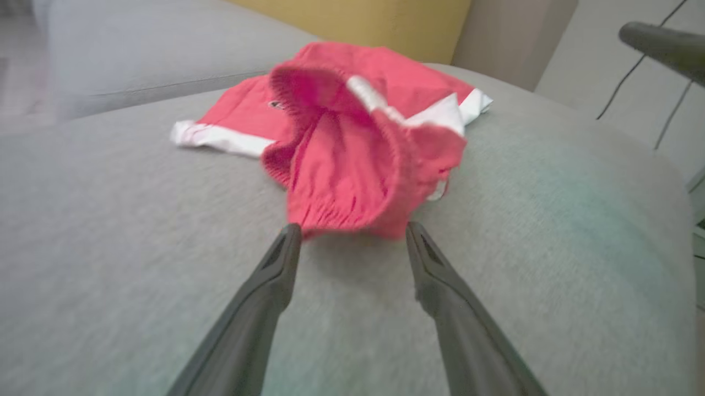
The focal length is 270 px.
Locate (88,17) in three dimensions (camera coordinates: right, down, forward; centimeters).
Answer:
(-58.3, -42.6, 55.0)

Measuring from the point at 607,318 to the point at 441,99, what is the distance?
0.550 feet

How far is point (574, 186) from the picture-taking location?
0.233 m

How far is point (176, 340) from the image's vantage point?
0.334ft

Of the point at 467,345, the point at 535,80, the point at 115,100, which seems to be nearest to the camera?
the point at 467,345

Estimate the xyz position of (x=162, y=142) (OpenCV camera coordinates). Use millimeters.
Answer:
(-139, -50, 194)

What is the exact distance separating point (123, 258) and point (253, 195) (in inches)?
2.72

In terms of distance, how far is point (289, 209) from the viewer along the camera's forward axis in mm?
129

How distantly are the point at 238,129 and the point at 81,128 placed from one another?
0.130 m

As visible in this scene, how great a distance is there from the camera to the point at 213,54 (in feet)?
1.504

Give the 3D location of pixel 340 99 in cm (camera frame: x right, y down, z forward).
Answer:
(-0.6, -5.6, 13.6)

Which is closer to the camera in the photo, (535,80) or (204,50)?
(204,50)

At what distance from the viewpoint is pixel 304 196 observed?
0.422 feet

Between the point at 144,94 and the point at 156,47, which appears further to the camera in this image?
the point at 156,47

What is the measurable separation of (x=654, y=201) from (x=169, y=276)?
396mm

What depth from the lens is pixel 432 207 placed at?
0.585ft

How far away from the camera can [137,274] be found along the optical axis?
0.385 feet

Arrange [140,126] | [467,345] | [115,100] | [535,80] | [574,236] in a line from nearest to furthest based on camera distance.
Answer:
[467,345]
[574,236]
[140,126]
[115,100]
[535,80]

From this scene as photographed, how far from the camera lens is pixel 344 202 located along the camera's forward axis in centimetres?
12.6

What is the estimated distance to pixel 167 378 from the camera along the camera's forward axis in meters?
0.093

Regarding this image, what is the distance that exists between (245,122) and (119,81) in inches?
12.70

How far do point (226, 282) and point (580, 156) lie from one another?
35.1cm

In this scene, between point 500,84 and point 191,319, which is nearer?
point 191,319
